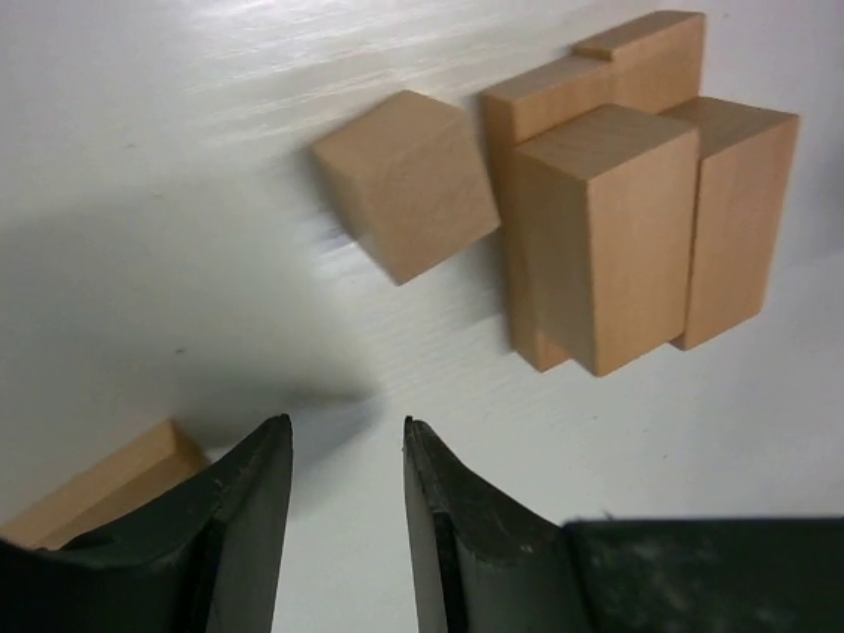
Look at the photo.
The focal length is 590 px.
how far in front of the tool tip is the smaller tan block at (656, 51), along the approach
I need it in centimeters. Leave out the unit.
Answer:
4.7
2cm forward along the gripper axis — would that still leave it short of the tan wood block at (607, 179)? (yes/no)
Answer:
No
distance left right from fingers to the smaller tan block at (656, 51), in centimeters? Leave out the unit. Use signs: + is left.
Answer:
-6.8
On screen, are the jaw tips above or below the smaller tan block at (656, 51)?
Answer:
Below
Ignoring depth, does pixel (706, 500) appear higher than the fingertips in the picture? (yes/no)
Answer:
No
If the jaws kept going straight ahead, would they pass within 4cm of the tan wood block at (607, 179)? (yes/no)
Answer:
No
